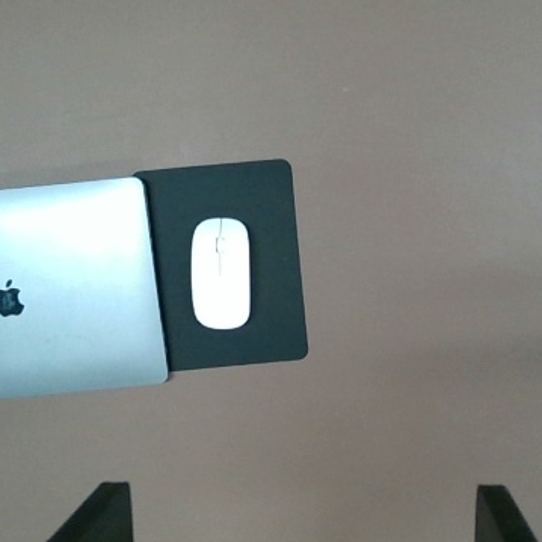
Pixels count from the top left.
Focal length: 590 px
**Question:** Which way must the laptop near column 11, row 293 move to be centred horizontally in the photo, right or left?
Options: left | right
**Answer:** right

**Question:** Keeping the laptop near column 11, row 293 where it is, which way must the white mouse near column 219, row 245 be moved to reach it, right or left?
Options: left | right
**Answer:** left

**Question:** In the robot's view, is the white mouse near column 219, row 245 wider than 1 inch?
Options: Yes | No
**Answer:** Yes

